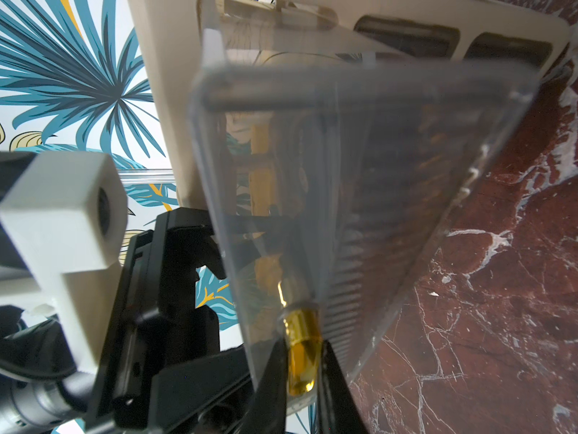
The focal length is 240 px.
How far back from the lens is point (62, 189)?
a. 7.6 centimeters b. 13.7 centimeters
a
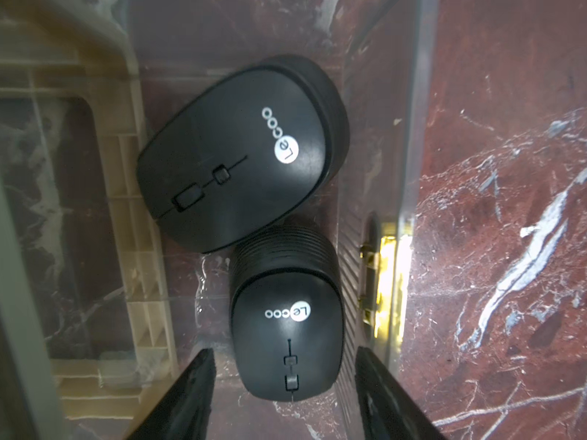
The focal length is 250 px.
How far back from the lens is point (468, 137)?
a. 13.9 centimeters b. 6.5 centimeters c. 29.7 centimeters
a
